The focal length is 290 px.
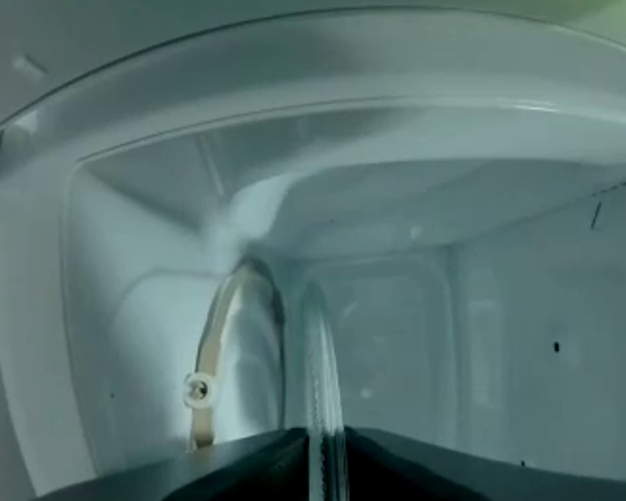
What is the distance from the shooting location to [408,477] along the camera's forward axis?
0.06 metres

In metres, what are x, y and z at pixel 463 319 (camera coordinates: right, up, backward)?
(0.144, -0.064, -0.253)

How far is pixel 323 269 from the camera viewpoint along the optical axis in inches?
10.64

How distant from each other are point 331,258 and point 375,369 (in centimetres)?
11.7

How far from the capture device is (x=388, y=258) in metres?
0.27

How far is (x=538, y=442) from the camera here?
15.5cm

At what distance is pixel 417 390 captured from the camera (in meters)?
0.26

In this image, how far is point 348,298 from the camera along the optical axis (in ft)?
0.90

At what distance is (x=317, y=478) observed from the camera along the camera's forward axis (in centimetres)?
8.9

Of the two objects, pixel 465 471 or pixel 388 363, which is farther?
pixel 388 363

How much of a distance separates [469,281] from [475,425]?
14.1cm

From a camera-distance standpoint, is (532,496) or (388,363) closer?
(532,496)

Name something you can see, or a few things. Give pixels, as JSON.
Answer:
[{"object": "ring", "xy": [229, 321]}]

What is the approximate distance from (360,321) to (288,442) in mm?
197

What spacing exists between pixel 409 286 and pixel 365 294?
0.04 meters

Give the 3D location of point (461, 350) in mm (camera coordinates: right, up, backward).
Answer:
(143, -94, -250)

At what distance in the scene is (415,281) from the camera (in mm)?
269
